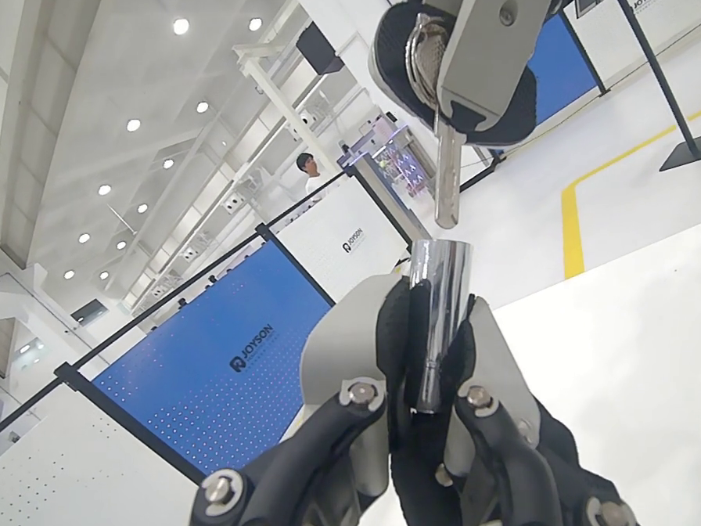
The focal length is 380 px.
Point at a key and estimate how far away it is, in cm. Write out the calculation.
Position in the image: (447, 178)
Endpoints: (448, 229), (449, 125)
Apparent size = sqrt((449 - 448)**2 + (229 - 125)**2) = 104 px
Actual size ~ 3.0 cm
Distance = focal length * actual size / apparent size = 380 * 3.0 / 104 = 11.0 cm
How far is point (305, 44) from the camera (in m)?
4.032
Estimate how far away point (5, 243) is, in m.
5.423
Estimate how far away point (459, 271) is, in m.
0.109
